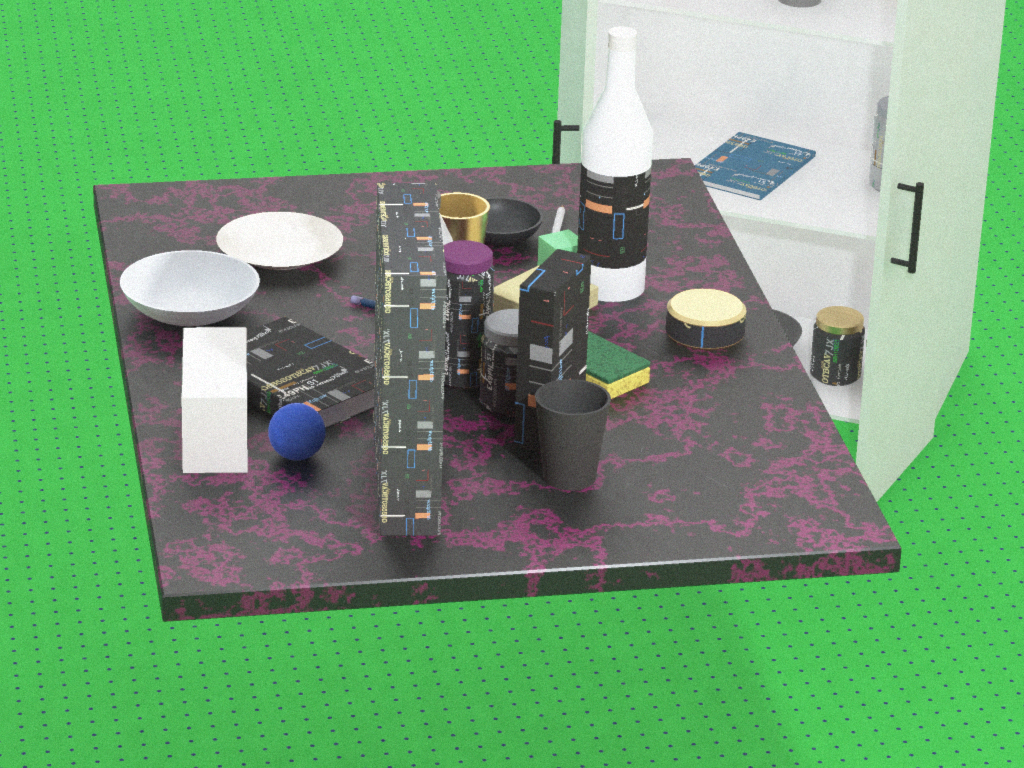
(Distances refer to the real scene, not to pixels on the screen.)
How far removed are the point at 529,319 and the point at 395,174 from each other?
0.69 m

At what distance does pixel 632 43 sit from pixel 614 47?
0.02 m

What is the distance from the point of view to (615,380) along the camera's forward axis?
3.52 metres

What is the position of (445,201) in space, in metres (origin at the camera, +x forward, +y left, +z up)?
(3.734, 0.073, 0.200)

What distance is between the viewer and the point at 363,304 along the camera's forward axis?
3.69 meters

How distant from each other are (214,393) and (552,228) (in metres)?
0.68

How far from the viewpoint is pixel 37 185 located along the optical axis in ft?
18.48

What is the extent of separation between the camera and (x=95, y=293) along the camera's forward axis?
5.29m

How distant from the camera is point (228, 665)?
436.9 centimetres

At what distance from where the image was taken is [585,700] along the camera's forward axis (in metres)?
4.32

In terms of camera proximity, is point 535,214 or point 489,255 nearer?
point 489,255

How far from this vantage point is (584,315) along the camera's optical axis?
343.0 centimetres

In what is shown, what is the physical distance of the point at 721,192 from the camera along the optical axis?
496.8 cm

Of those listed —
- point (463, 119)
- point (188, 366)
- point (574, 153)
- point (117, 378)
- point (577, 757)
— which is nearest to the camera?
point (188, 366)

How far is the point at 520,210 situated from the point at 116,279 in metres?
0.47

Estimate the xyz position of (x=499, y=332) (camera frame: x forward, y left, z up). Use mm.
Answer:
(3446, 13, 52)

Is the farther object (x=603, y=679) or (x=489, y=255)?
(x=603, y=679)
